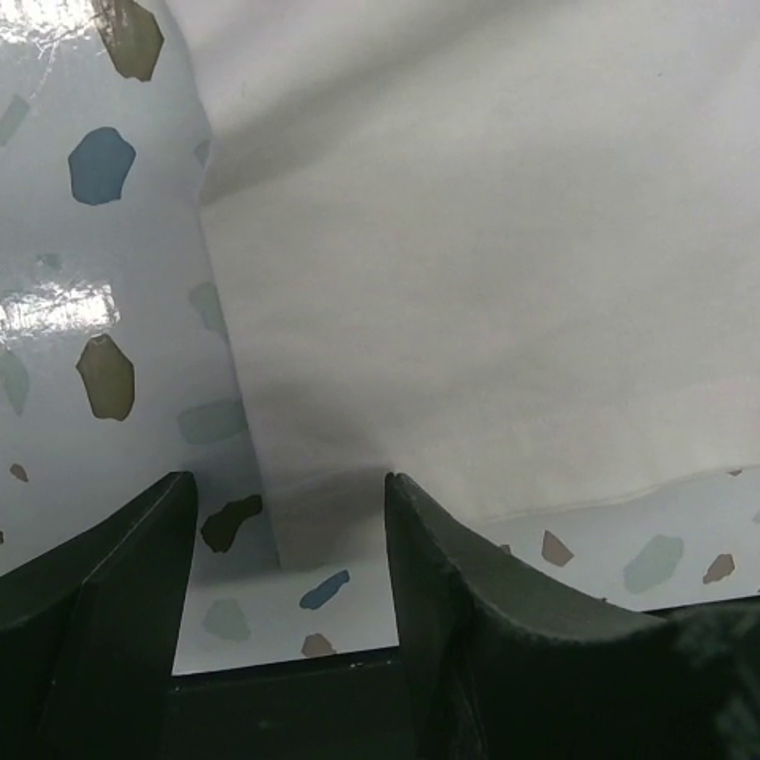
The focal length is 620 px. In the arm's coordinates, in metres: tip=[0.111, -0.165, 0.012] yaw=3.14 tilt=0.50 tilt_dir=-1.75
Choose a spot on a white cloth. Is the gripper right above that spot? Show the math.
White cloth: at (513, 230)
Going straight down, the gripper lands at: (286, 476)
Gap right in the image ≈ 0.051 m
Gap up in the image ≈ 0.060 m
Image right, in the arm's axes = (cos(yaw), sin(yaw)) = (cos(3.14), sin(3.14)) = (-1.000, 0.002)
Image up, in the arm's axes = (-sin(yaw), cos(yaw)) = (-0.002, -1.000)
Move = gap right × image right + gap up × image up = 0.051 × (-1.000, 0.002) + 0.060 × (-0.002, -1.000) = (-0.051, -0.060) m
Goal = tip + move = (0.111, -0.165) + (-0.051, -0.060) = (0.060, -0.225) m
Distance to move = √((-0.051)² + (-0.060)²) = 0.079 m
Lined up (within 0.02 m)? 0.079 ≥ 0.02, so no
